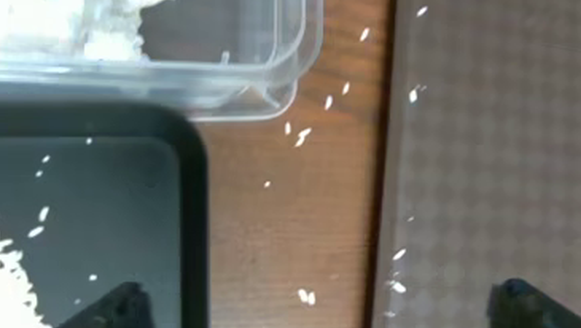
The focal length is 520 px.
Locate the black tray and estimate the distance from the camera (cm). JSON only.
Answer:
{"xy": [123, 172], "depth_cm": 24.9}

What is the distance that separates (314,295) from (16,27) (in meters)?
0.184

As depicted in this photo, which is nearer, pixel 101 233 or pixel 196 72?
pixel 196 72

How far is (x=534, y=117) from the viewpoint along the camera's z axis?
310mm

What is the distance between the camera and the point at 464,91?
0.976 ft

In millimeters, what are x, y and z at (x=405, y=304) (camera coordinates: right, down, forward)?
(62, 75, 281)

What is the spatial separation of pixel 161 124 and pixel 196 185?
32 millimetres

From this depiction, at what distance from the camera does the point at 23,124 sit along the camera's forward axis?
231 mm

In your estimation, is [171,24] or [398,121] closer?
[171,24]

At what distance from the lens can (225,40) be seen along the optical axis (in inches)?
10.33

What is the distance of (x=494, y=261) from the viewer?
0.975 ft

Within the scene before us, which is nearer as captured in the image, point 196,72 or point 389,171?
point 196,72

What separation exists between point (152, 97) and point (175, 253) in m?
0.078

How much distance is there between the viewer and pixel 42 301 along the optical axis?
0.238 meters

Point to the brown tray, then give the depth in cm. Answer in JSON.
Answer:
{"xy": [569, 158], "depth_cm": 31.5}

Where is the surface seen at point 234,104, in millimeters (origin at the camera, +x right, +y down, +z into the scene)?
(-28, -31, 263)

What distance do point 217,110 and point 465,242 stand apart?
157 mm

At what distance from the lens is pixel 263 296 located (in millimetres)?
266

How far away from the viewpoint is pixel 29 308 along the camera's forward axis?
23.7 centimetres
